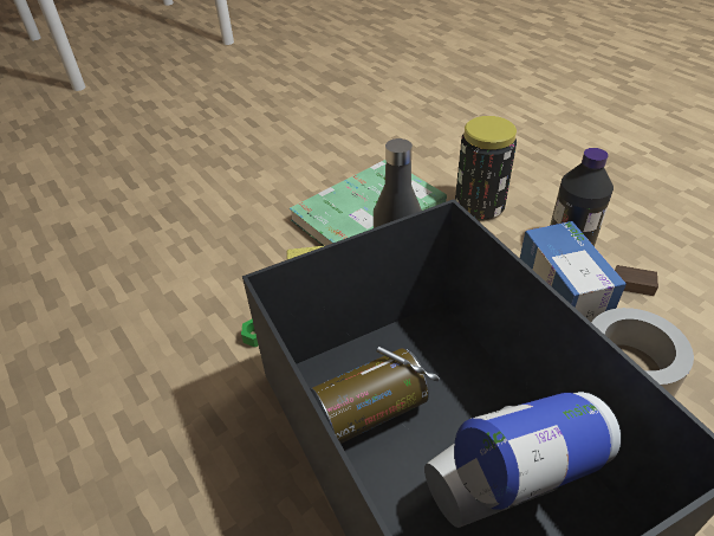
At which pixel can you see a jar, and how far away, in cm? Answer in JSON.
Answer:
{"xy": [486, 166], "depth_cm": 83.7}

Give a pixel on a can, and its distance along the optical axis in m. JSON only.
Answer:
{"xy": [371, 394], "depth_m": 0.604}

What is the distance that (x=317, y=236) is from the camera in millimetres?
880

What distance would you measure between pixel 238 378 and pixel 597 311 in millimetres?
452

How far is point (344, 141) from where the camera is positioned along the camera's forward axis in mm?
1095

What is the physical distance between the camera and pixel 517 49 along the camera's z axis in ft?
4.491

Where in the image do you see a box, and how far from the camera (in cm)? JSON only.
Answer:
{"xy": [572, 268], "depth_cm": 71.8}

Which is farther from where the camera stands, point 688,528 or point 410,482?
point 410,482

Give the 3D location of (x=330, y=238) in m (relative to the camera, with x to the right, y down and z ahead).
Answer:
(-0.040, -0.044, 0.852)

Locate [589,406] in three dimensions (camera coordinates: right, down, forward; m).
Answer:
(0.195, 0.116, 0.486)

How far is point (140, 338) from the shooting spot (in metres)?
0.753

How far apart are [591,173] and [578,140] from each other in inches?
13.67

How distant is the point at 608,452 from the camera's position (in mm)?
477

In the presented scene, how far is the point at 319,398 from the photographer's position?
597 millimetres

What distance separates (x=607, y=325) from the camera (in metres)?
0.683

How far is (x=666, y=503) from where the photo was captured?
515 mm

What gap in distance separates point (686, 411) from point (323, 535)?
345 millimetres

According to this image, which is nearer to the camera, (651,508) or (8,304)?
(651,508)

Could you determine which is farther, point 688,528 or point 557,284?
point 557,284

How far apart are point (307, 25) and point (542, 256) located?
1.066 metres
